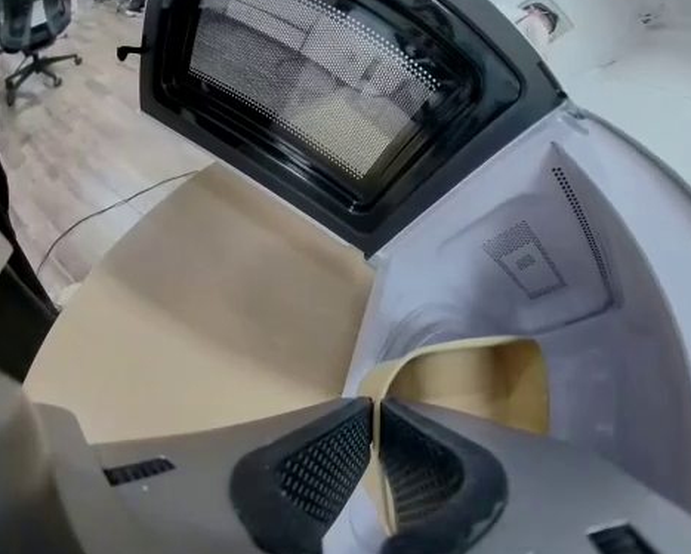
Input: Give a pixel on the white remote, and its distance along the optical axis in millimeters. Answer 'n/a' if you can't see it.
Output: n/a
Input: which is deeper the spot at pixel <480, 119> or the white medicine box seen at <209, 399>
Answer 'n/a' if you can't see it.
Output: n/a
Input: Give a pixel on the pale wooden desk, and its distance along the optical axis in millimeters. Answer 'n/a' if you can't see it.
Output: <199, 307>, 172 millimetres
